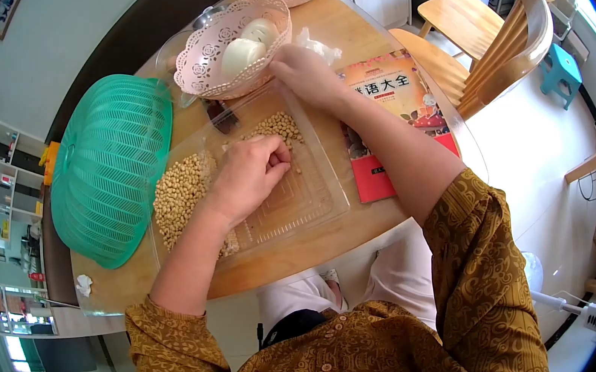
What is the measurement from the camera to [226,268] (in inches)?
13.00

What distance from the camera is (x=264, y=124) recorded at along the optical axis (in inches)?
13.97

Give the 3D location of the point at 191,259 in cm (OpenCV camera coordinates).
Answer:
(-12.1, 8.6, 23.6)

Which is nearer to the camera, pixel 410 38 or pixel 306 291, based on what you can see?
pixel 306 291

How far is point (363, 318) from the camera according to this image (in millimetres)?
351

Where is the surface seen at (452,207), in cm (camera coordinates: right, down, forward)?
(15.3, 2.2, 19.0)

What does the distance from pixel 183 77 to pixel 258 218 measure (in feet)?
1.01

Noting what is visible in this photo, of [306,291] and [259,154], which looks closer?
[259,154]

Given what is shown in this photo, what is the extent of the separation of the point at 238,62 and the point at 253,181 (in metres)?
0.21

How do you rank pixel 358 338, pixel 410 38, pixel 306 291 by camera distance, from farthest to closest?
pixel 410 38
pixel 306 291
pixel 358 338

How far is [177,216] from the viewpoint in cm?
32.3

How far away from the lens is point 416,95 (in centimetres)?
28.0

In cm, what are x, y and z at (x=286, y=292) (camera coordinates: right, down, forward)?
(-2.5, 27.2, 54.7)

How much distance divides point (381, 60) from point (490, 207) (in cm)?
26.3

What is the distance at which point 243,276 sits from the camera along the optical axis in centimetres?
32.3

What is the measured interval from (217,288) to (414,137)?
0.35 meters

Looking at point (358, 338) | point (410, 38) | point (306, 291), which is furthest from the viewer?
point (410, 38)

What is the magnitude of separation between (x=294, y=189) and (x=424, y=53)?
0.72 meters

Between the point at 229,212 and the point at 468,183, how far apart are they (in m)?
0.26

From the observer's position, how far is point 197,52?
40.2 centimetres

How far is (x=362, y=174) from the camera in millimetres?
287

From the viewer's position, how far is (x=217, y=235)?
0.799 feet

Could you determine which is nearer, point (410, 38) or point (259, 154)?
point (259, 154)
